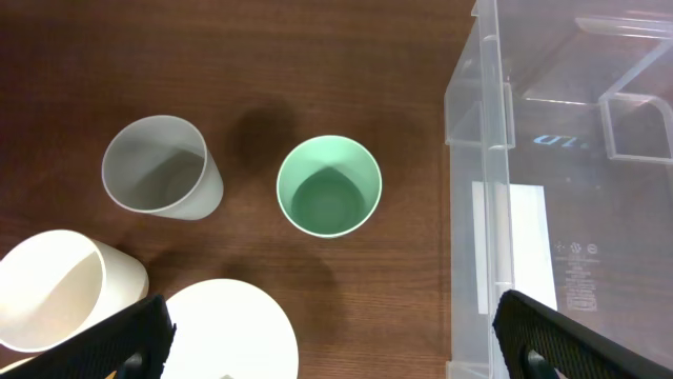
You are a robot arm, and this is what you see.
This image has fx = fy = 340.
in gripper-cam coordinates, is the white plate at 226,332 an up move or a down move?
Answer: Down
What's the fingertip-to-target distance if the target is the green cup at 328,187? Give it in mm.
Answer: About 238mm
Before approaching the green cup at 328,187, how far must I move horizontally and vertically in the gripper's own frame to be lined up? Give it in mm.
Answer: Left: 8mm; down: 71mm
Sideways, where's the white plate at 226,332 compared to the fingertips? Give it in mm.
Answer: Left: 95mm
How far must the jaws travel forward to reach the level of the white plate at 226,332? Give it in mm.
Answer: About 138mm
